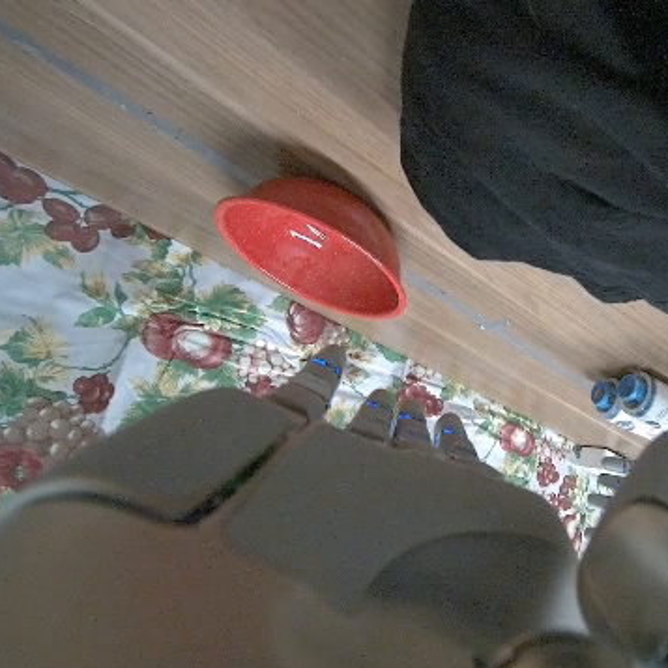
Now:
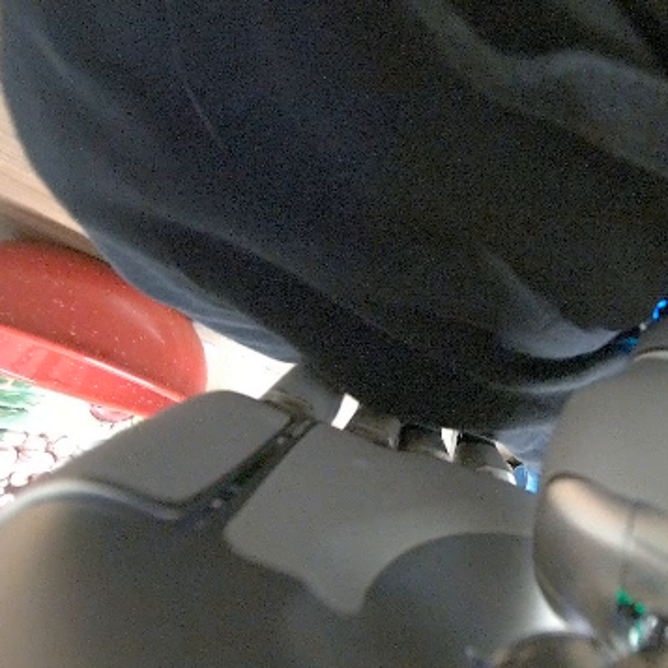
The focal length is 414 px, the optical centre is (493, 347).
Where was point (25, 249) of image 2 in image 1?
[306, 181]
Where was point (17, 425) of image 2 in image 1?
[250, 339]
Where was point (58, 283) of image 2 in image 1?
[329, 200]
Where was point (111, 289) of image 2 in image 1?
[353, 205]
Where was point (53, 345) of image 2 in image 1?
[336, 234]
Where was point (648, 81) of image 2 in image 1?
out of view
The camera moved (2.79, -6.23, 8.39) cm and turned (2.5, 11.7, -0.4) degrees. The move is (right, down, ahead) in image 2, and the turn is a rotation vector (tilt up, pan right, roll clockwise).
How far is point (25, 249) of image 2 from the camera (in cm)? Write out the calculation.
Same point in image 1: (306, 181)
Lens distortion: small, but non-square pixels can throw off triangulation
Depth: about 20.9 cm
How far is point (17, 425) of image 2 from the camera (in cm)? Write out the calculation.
Same point in image 1: (250, 339)
Lens distortion: small
Without the rotation = (250, 339) rotated by (-2.5, -11.7, 0.4) degrees = (119, 355)
Parallax in x = 119 - 17 = 102 px
Pixels from centre = 119 - 493 = -374 px
Depth = (focal length * move right - pixels from centre * move ahead) / parallax = (414 * 2.79 - (-374) * 8.39) / 102 = (1155.06 - (-3137.86)) / 102 = 4292.92 / 102 = 42.1 cm
